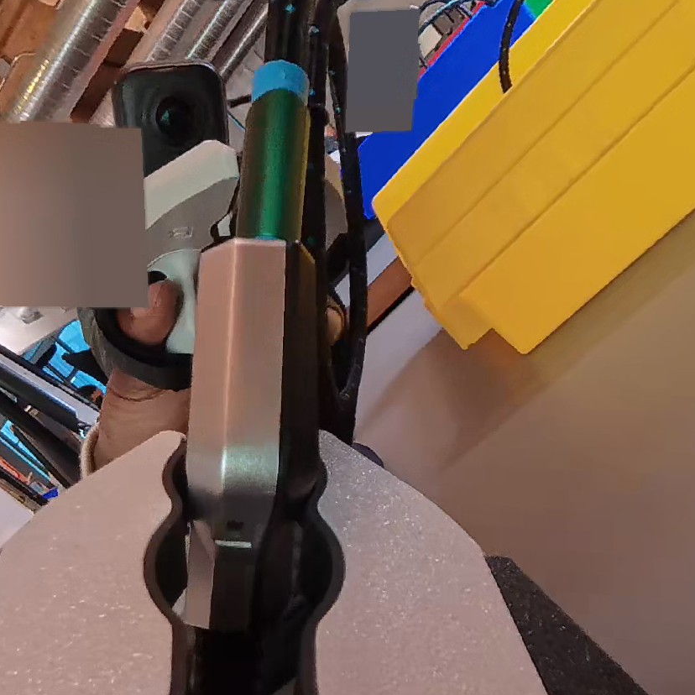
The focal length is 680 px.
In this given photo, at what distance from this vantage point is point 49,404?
768mm

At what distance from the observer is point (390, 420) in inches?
18.50

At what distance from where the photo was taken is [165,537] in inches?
3.60

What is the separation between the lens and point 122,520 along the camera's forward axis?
9.3 cm

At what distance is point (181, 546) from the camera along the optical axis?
97mm

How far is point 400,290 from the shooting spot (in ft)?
2.431

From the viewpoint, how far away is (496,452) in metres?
0.315

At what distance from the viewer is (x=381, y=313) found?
752 mm
